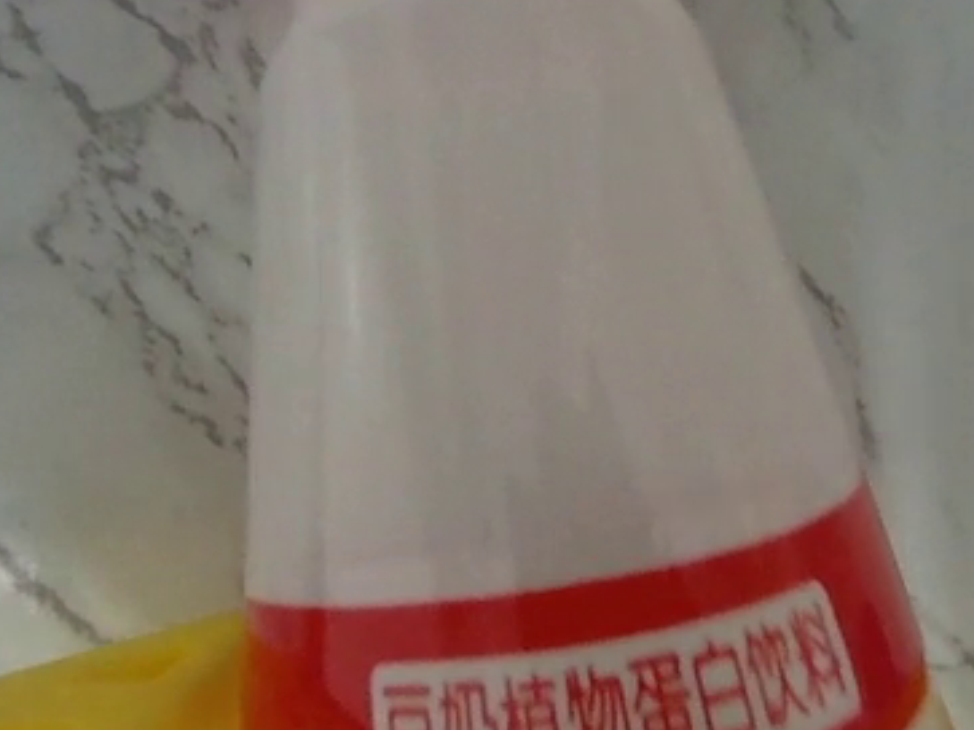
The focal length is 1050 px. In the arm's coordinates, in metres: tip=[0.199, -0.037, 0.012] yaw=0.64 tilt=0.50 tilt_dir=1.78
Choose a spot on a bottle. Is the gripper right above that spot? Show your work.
Bottle: pixel (591, 720)
Going straight down, the gripper lands at: (648, 669)
Offset right in the picture: about -0.011 m
Offset up in the picture: about 0.010 m, ignoring height (the point only appears below the landing spot because of the viewpoint)
Picture right, in the arm's axes = (cos(yaw), sin(yaw)) = (cos(0.64), sin(0.64)) = (0.802, 0.597)
Picture up, in the arm's axes = (-sin(yaw), cos(yaw)) = (-0.597, 0.802)
Move = offset right * picture right + offset up * picture up = -0.011 * (0.802, 0.597) + 0.010 * (-0.597, 0.802) = (-0.015, 0.001) m
New position = tip + move = (0.199, -0.037) + (-0.015, 0.001) = (0.184, -0.036) m
Length of the move = sqrt((-0.015)^2 + 0.001^2) = 0.015 m
Lined up (within 0.02 m)? 0.015 < 0.02, so yes
